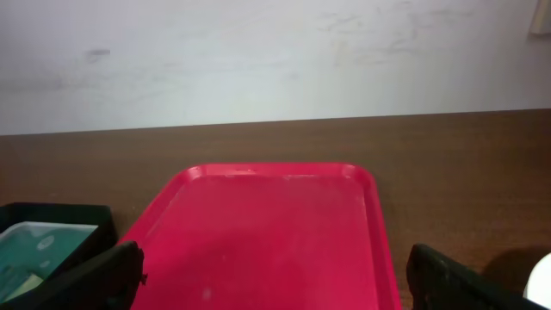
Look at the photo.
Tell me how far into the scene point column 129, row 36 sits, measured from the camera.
About 591 mm.

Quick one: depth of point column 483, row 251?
280 mm or so.

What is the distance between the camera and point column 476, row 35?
About 496 mm.

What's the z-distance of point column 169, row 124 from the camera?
About 687 mm from the camera.

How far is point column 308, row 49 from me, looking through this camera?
Close to 552 mm.

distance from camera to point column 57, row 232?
Close to 371 mm.

